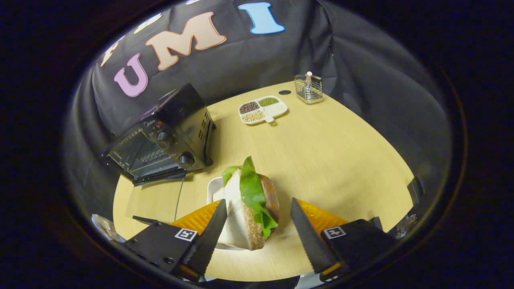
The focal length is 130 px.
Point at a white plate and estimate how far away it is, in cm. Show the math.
Pixel: (272, 110)
Endpoints: (239, 117), (285, 104)
Apparent size = sqrt((285 - 239)**2 + (117 - 104)**2) = 48 px
True size ~ 15.5 cm
Depth = focal length * true size / apparent size = 130 * 15.5 / 48 = 42.0 cm
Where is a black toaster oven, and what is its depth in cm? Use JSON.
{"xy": [170, 143], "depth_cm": 20.3}
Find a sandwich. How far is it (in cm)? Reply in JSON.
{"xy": [250, 209], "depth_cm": 12.5}
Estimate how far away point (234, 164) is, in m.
0.30
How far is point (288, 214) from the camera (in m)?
0.20
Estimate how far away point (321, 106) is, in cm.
37.8
